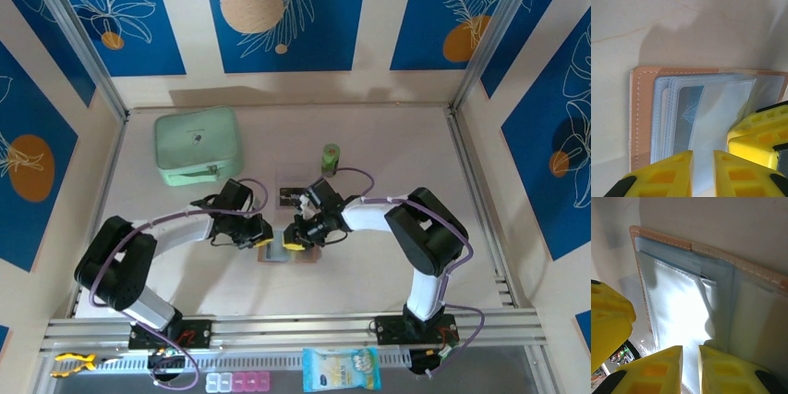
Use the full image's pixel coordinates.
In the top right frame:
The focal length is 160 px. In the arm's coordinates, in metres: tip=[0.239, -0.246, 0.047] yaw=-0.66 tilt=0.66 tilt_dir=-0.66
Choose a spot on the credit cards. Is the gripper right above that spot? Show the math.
Credit cards: at (688, 116)
Going straight down, the gripper lands at: (680, 136)
Offset right in the image ≈ 0.007 m
Offset up in the image ≈ 0.013 m
Image right, in the arm's axes = (cos(yaw), sin(yaw)) = (cos(-0.66), sin(-0.66)) = (0.790, -0.613)
Image up, in the arm's axes = (-sin(yaw), cos(yaw)) = (0.613, 0.790)
Move = offset right * image right + offset up * image up = 0.007 * (0.790, -0.613) + 0.013 * (0.613, 0.790) = (0.013, 0.006) m
Goal = tip + move = (0.239, -0.246) + (0.013, 0.006) = (0.252, -0.240) m
Distance to move = sqrt(0.013^2 + 0.006^2) = 0.014 m
Lined up (within 0.02 m)? 0.014 < 0.02, so yes
